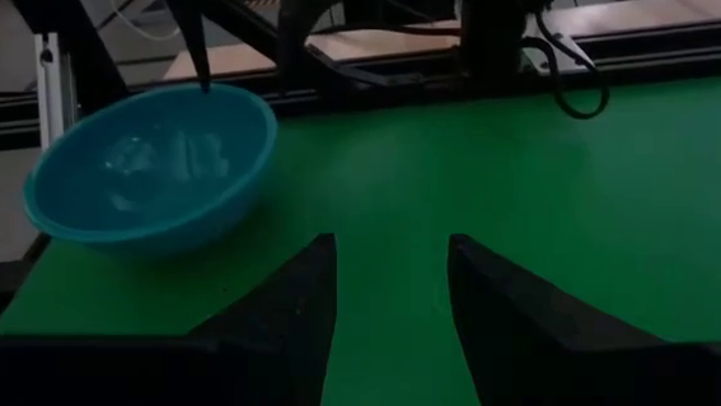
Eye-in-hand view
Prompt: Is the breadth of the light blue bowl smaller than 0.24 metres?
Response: yep

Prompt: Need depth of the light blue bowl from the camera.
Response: The distance between the lens and the light blue bowl is 0.298 metres.

